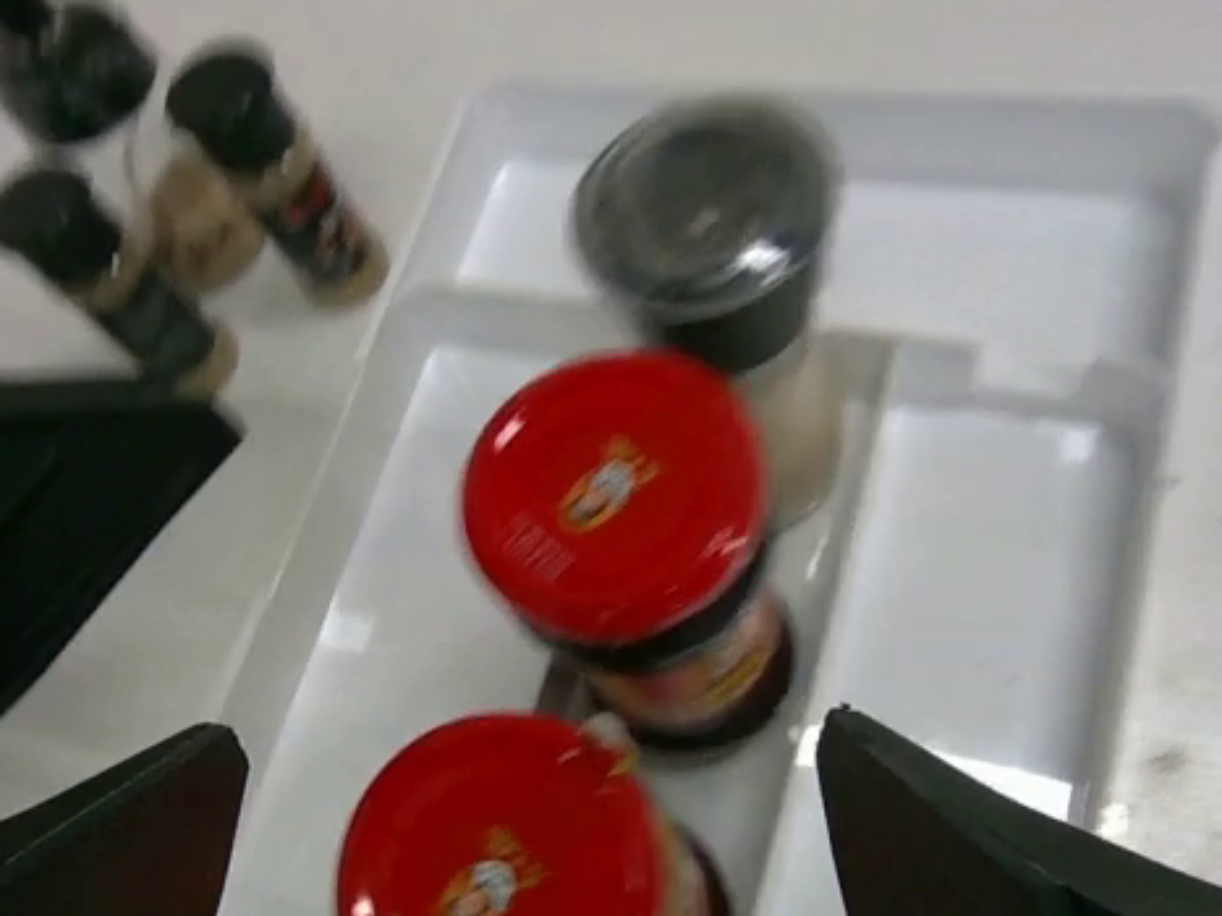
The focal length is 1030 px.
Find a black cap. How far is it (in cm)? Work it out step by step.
Location: (223, 100)
Opposite edges: (201, 50), (253, 170)
Size in the image = sqrt((253 - 201)**2 + (170 - 50)**2) = 131 px
True size ~ 4.4 cm
Depth = focal length * true size / size in the image = 1030 * 4.4 / 131 = 34.6 cm
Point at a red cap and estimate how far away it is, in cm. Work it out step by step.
Location: (501, 875)
Opposite edges: (338, 889), (663, 889)
Size in the image = 663 - 338 = 325 px
True size ~ 6.2 cm
Depth = focal length * true size / size in the image = 1030 * 6.2 / 325 = 19.6 cm
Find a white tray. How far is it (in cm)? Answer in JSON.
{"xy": [1013, 234], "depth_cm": 36.6}
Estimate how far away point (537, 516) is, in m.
0.218
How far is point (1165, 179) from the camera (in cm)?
34.5
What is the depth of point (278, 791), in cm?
36.4
